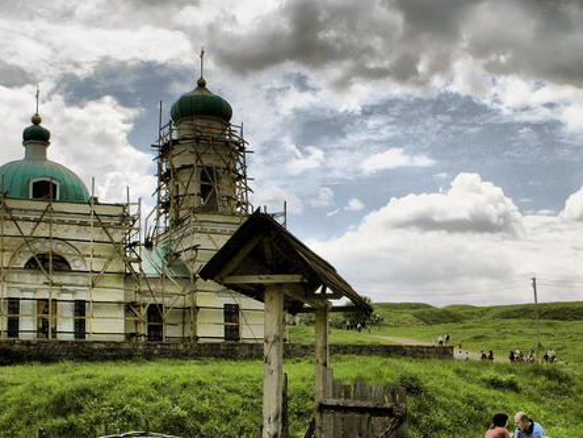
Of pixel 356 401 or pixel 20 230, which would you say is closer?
pixel 356 401

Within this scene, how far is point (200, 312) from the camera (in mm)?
39314

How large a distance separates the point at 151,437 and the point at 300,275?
2497 millimetres

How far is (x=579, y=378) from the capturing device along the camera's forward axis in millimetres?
27155

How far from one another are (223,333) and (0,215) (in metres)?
12.3

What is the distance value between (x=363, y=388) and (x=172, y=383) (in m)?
11.6

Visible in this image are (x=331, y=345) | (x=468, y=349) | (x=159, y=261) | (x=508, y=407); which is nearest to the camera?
(x=508, y=407)

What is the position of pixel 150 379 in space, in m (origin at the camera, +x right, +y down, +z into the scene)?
(-3.92, 4.47, 20.93)

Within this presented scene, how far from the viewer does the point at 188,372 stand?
2218 cm

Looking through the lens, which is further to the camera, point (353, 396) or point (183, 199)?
point (183, 199)

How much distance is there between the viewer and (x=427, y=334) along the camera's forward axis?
6416 centimetres

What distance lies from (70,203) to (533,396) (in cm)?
2291

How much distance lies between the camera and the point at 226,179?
45339 millimetres

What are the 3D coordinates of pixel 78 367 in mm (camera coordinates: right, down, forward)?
(-6994, 4894, 24883)

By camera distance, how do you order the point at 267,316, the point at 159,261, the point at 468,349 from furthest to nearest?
1. the point at 468,349
2. the point at 159,261
3. the point at 267,316

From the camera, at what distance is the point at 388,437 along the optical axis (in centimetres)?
953

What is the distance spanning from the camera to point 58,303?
115 feet

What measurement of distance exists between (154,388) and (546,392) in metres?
13.4

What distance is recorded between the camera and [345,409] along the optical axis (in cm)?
961

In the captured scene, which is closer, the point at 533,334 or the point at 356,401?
the point at 356,401

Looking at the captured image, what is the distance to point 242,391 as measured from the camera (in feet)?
67.8

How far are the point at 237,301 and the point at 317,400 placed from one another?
3020 cm

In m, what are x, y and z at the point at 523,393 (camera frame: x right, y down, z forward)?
(7.68, 5.78, 24.32)
